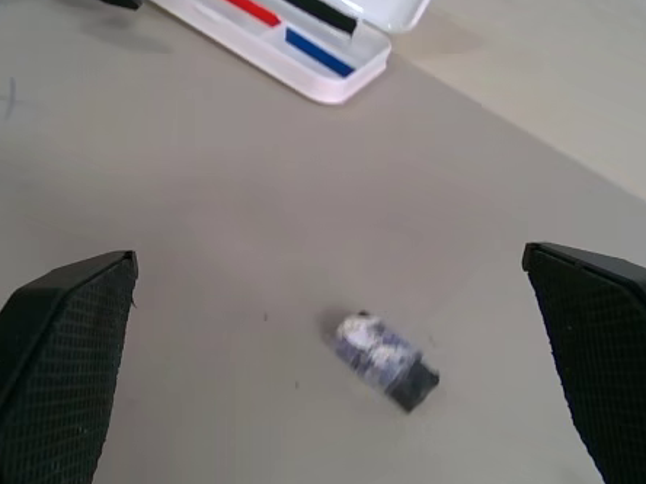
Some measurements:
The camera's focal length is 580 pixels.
(1) Between the spot at pixel (364, 26) and the spot at pixel (92, 435), which is at greater depth?
[1] the spot at pixel (364, 26)
[2] the spot at pixel (92, 435)
Solution: [1] the spot at pixel (364, 26)
(2) Which is closer: the spot at pixel (298, 31), the spot at pixel (298, 326)?
[1] the spot at pixel (298, 31)
[2] the spot at pixel (298, 326)
Solution: [2] the spot at pixel (298, 326)
(3) So which is further, the spot at pixel (463, 108) or the spot at pixel (601, 464)?
[1] the spot at pixel (601, 464)
[2] the spot at pixel (463, 108)
Solution: [2] the spot at pixel (463, 108)
(4) How far into the scene is the spot at pixel (325, 57), counting from the camera?
[1] 14.0 in
[2] 9.1 in
Solution: [1] 14.0 in
(5) The spot at pixel (364, 26) to the spot at pixel (463, 108), how far?
[1] 3.4 in
[2] 1.8 in
Solution: [1] 3.4 in
